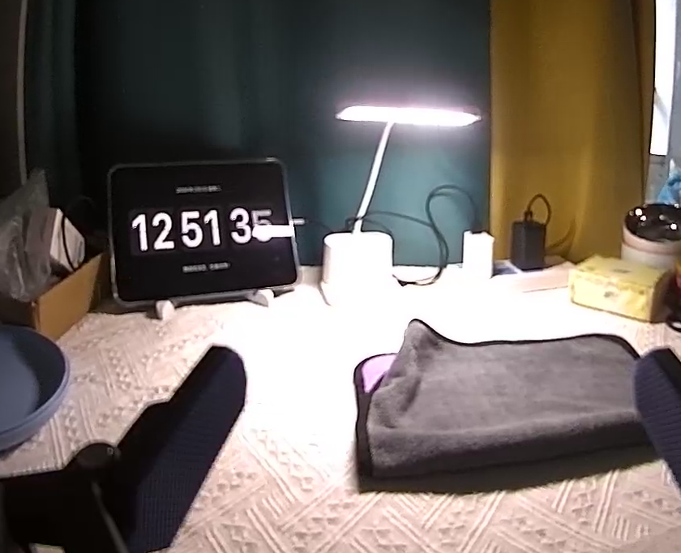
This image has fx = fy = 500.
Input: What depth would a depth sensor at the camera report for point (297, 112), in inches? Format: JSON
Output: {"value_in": 26.4}
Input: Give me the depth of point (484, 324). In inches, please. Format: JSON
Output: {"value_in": 23.0}
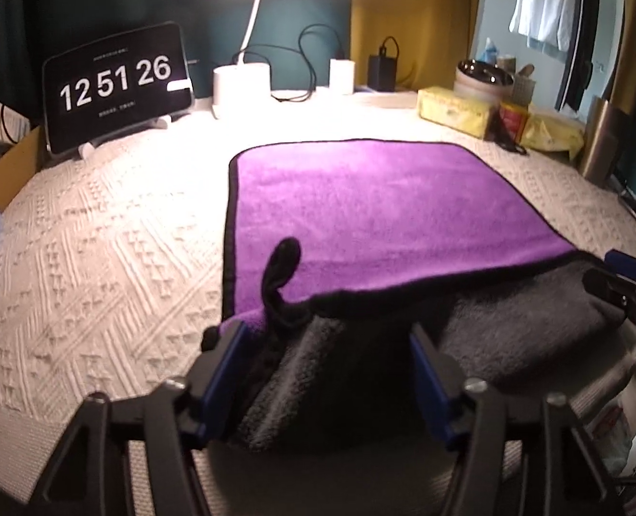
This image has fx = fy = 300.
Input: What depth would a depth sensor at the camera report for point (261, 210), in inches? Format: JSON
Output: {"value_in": 8.6}
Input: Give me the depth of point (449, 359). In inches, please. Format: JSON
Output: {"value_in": 3.4}
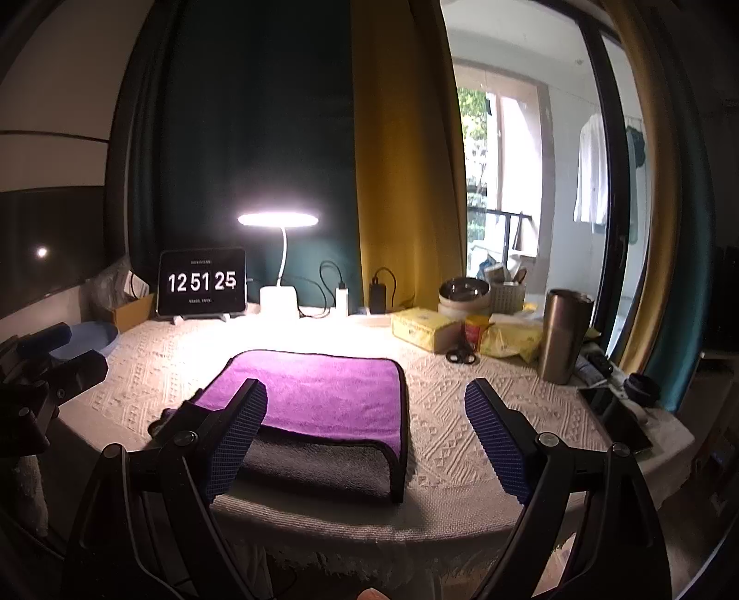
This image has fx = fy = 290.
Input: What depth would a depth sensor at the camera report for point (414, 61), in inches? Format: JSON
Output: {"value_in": 19.2}
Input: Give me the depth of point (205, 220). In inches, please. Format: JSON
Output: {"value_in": 26.4}
